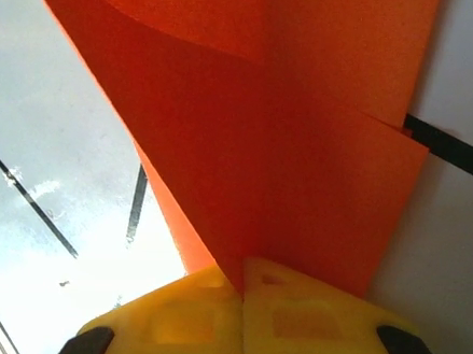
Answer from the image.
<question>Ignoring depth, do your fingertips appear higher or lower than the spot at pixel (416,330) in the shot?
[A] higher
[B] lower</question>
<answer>[A]</answer>
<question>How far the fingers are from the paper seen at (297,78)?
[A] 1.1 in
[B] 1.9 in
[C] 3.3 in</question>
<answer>[B]</answer>
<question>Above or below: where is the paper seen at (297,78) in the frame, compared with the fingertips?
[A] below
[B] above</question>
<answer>[B]</answer>
